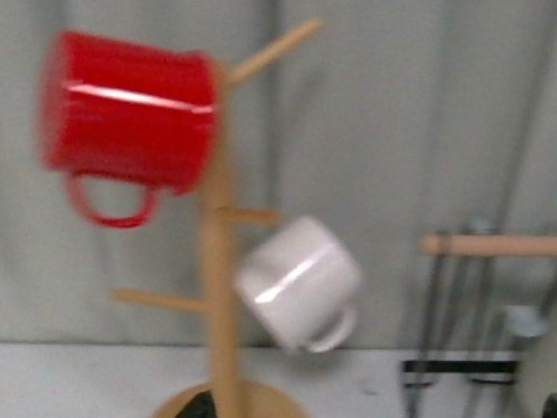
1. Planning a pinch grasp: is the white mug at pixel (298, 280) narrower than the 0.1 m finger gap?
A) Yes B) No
A
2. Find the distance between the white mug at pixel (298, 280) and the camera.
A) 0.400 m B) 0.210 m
A
